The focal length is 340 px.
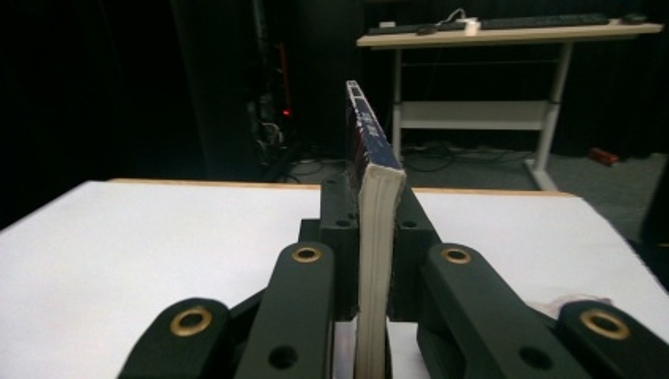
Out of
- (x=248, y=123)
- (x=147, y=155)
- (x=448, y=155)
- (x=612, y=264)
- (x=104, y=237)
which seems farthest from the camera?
(x=448, y=155)

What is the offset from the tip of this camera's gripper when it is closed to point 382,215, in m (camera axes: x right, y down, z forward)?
(0.001, -0.001, -0.040)

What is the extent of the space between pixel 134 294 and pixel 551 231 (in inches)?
17.64

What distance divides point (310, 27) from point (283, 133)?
0.563m

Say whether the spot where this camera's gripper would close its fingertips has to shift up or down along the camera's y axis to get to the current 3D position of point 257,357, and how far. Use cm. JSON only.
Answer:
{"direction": "down", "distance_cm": 1.7}

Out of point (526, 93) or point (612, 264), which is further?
point (526, 93)

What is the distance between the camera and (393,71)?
5.372ft

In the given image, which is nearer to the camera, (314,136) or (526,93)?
(526,93)

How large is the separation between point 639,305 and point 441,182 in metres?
1.473

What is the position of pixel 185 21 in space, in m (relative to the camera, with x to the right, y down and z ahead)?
(-0.566, -0.639, 1.298)

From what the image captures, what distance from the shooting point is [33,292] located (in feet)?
1.188

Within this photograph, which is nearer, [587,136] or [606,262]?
[606,262]

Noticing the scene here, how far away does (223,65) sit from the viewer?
4.761 ft

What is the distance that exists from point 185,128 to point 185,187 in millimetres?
995

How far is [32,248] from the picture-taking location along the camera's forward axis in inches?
17.06

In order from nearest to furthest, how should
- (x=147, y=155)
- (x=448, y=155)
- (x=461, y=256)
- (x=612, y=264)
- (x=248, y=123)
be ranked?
(x=461, y=256) → (x=612, y=264) → (x=147, y=155) → (x=248, y=123) → (x=448, y=155)

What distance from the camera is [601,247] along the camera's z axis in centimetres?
34.8

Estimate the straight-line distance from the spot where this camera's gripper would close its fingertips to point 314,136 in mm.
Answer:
1898

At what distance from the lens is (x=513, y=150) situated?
191.1 cm

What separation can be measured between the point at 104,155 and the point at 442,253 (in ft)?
4.801

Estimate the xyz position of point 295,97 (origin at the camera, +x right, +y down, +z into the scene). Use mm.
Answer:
(-213, -514, 1918)

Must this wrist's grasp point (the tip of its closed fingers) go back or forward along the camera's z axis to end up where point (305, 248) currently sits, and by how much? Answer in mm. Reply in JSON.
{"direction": "back", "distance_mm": 39}

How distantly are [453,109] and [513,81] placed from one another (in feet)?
0.944

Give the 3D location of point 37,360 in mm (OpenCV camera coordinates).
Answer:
(-252, 146, 290)

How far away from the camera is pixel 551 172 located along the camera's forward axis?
1.751 m

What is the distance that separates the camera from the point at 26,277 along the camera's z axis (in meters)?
0.387

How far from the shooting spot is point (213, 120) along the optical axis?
1.501 metres
